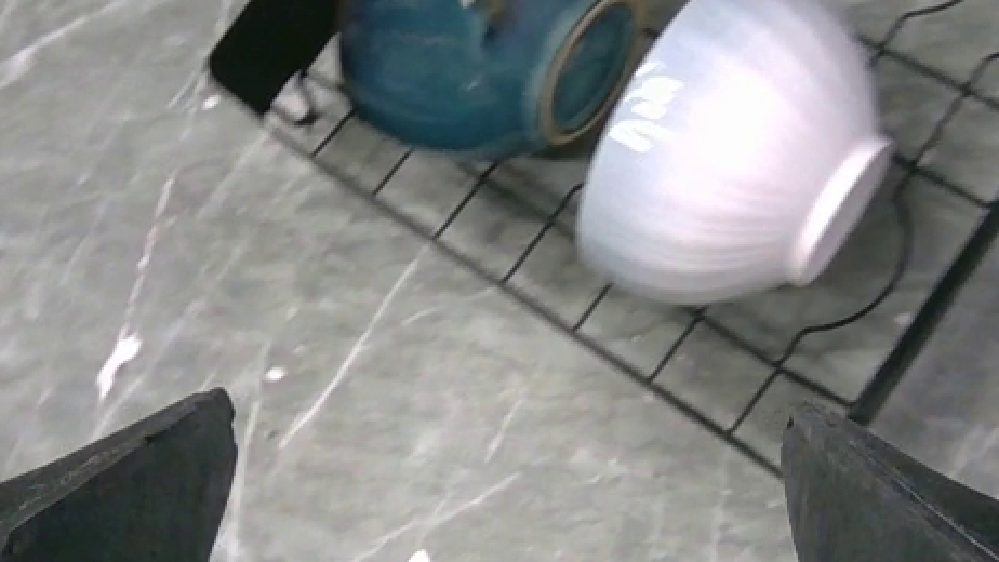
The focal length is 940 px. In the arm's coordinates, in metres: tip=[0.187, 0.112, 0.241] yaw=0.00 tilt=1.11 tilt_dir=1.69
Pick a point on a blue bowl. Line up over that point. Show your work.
Blue bowl: at (491, 5)
Spot straight below the gripper: (670, 477)
Error right in the image ≈ -0.039 m
Error up in the image ≈ 0.143 m
Image right, in the arm's axes = (cos(yaw), sin(yaw)) = (cos(0.00), sin(0.00)) = (1.000, 0.000)
Image up, in the arm's axes = (-sin(yaw), cos(yaw)) = (0.000, 1.000)
Move = error right · image right + error up · image up = -0.039 · (1.000, 0.000) + 0.143 · (0.000, 1.000) = (-0.039, 0.143) m
Target = tip + move = (0.187, 0.112) + (-0.039, 0.143) = (0.148, 0.255) m
Distance to move = √((-0.039)² + 0.143²) = 0.148 m
Lined up before the move (within 0.02 m)? 0.148 ≥ 0.02, so no
